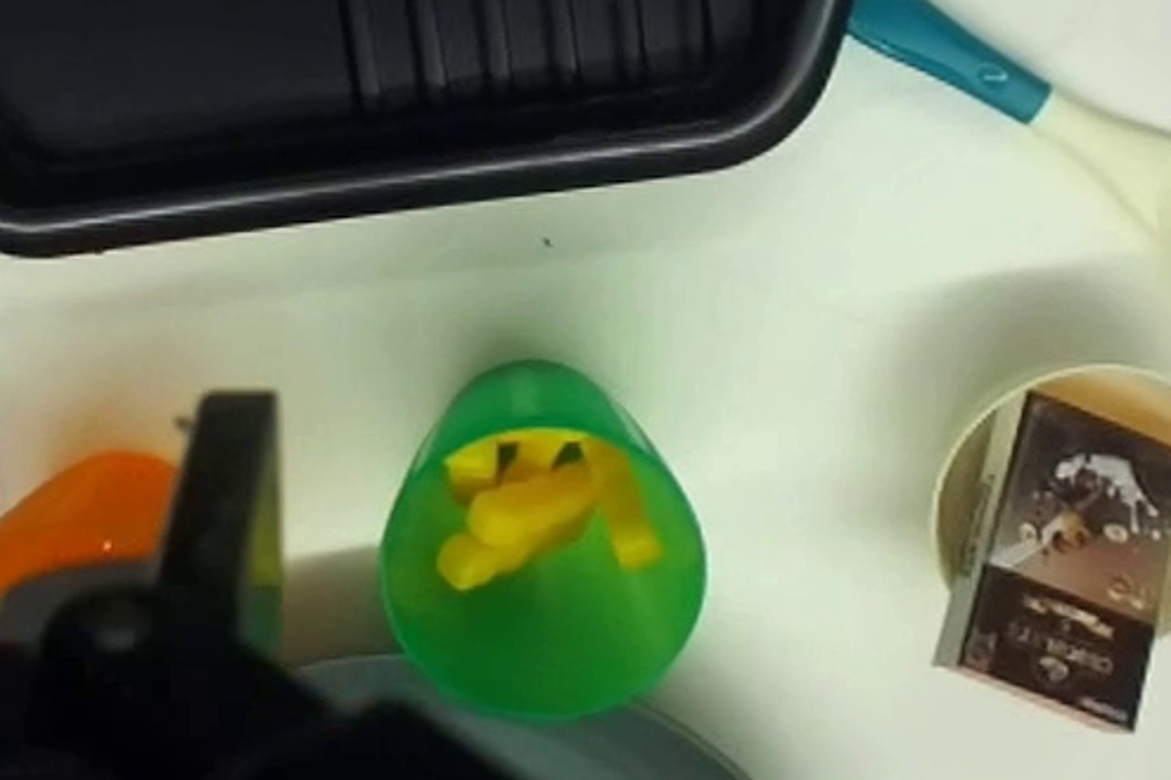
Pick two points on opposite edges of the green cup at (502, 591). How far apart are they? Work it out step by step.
Actual size ≈ 8.0 cm
Edge pixels: (424, 670), (648, 446)
Size in the image = √((648 - 424)² + (670 - 446)²) = 317 px
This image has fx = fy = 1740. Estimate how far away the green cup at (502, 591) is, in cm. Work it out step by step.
Distance from the camera = focal length · actual size / size in the image = 1740 · 8.0 / 317 = 43.9 cm
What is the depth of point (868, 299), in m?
0.472
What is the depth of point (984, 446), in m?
0.461
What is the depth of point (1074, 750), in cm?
51.3
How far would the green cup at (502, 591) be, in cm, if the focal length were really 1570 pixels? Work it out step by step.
Distance from the camera = focal length · actual size / size in the image = 1570 · 8.0 / 317 = 39.6 cm
